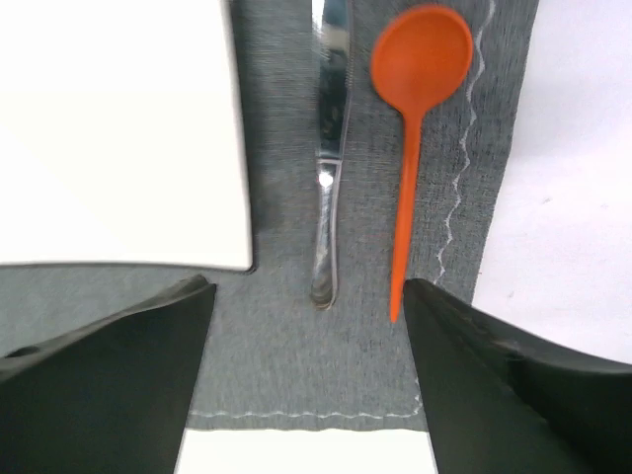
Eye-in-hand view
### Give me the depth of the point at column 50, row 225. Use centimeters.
21.2 centimeters

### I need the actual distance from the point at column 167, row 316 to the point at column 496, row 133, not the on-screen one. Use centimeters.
16.7 centimeters

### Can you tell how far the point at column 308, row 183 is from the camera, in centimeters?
20.4 centimeters

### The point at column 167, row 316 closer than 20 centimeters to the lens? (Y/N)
Y

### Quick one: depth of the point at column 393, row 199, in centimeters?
20.8 centimeters

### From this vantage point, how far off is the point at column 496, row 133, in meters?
0.185 meters

